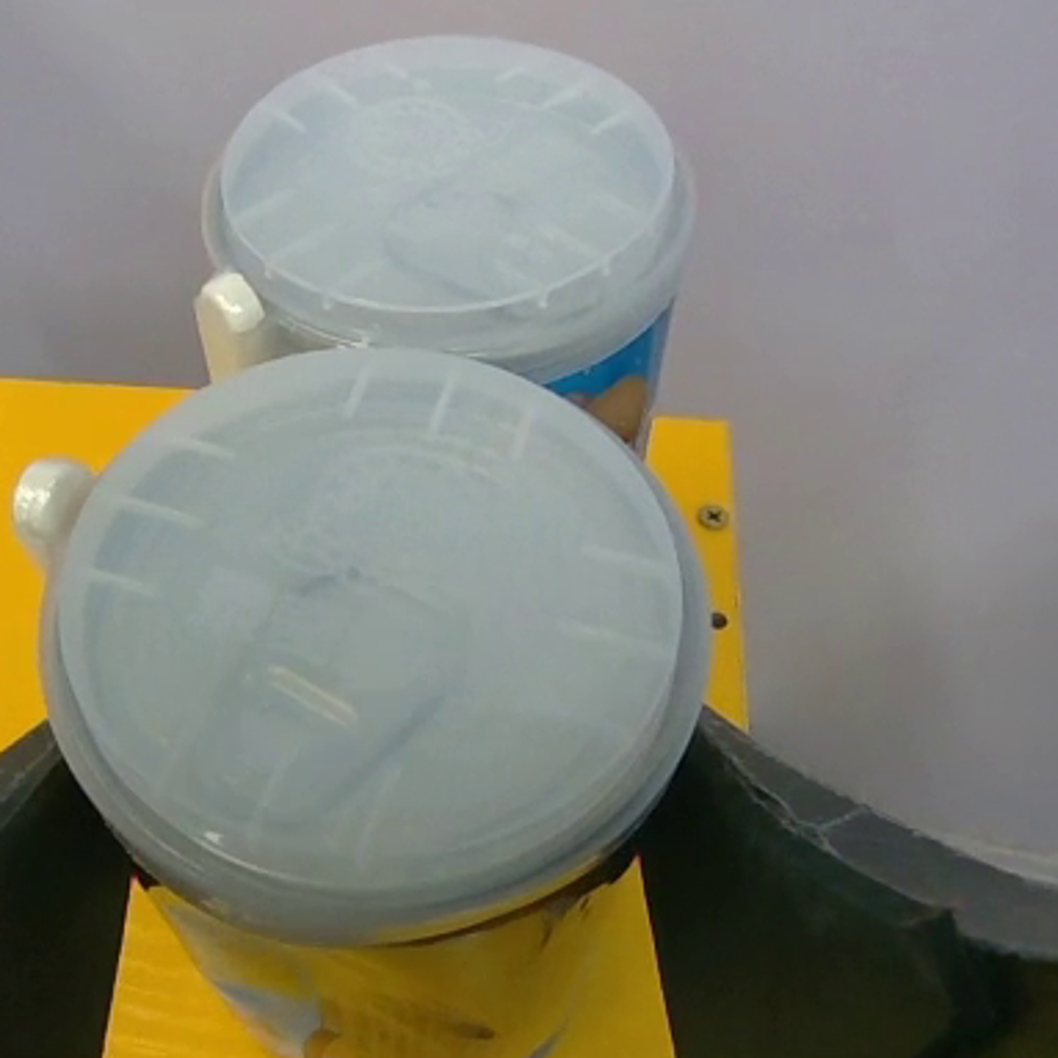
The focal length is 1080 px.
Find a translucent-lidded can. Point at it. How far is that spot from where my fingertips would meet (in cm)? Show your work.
Where the fingertips would meet: pixel (387, 711), depth ≈ 14.9 cm
Translucent-lidded can: pixel (374, 628), depth ≈ 10.2 cm
Forward = object depth - fingertip depth = 10.2 - 14.9 = -4.7 cm
Right of the fingertips ≈ -0.1 cm
Down from the fingertips ≈ -1.3 cm
Total distance = √(forward² + right² + down²) = √((-4.7)² + (-0.1)² + (-1.3)²) = 4.9 cm
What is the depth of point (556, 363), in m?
0.133
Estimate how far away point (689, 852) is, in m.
0.117
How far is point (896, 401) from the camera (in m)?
0.374
